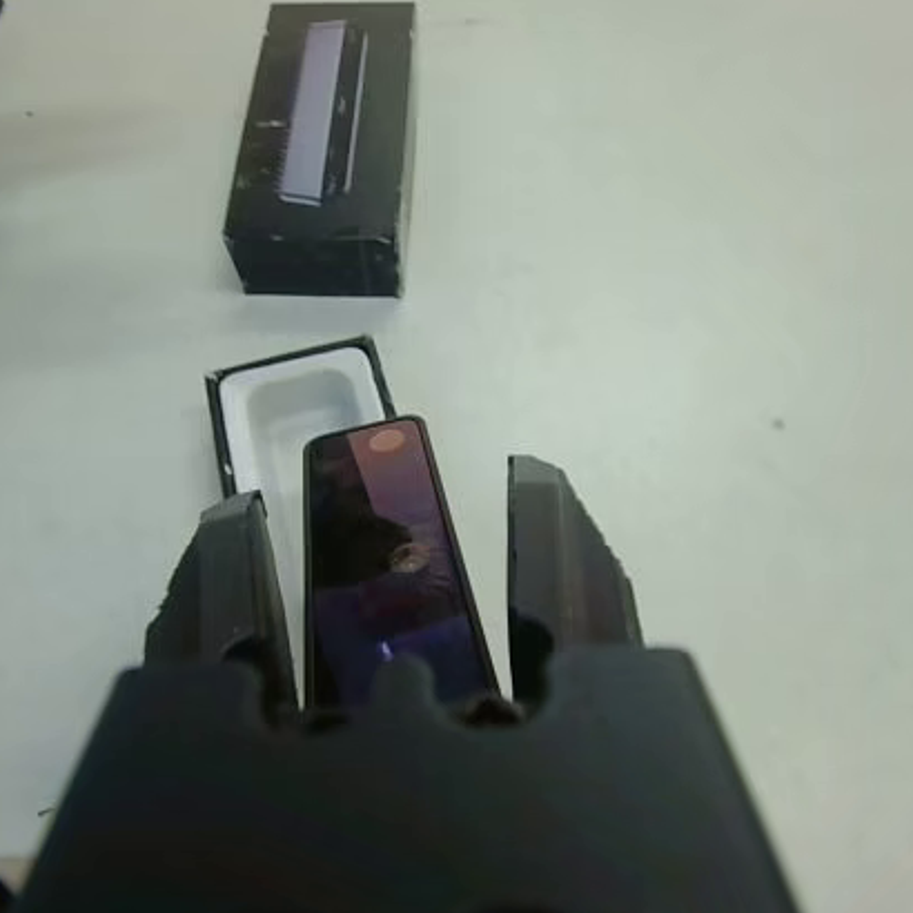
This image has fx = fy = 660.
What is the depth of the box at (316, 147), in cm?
21.1
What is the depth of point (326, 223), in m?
0.20
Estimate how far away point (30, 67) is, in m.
0.26
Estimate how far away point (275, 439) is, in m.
0.18
